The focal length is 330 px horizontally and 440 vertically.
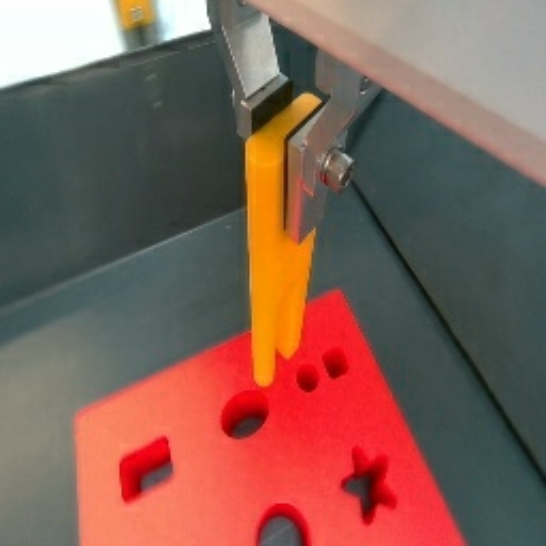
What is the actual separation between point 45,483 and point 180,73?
297 millimetres

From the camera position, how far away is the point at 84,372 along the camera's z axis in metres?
0.318

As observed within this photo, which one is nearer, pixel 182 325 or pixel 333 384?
pixel 333 384

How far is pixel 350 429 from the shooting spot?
0.806 ft

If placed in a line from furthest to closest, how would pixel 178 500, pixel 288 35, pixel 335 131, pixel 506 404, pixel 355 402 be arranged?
pixel 288 35
pixel 506 404
pixel 355 402
pixel 178 500
pixel 335 131

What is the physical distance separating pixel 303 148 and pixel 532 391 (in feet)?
0.943

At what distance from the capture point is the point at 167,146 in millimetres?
346

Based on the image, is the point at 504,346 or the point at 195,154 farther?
the point at 195,154

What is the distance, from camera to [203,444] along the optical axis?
0.790 ft

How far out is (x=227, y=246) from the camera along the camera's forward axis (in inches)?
15.26

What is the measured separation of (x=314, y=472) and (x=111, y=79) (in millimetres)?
303

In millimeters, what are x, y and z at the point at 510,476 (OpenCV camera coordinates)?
(204, 128, 276)

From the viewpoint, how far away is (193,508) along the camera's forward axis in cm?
22.2

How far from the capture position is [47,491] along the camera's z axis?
0.271 metres

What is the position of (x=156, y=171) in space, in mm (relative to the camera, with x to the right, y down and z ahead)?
(-117, -81, 353)

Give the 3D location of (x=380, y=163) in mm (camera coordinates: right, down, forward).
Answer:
(138, -100, 404)

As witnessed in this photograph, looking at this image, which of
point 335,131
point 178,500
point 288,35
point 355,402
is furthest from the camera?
point 288,35

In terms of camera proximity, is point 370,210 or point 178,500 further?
point 370,210

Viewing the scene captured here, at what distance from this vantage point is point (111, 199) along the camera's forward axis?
0.346 metres

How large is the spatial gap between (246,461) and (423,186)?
0.284 metres

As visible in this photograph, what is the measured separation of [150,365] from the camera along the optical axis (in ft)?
1.054

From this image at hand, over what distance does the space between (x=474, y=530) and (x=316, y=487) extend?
13.9cm

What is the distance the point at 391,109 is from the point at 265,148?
1.075 ft
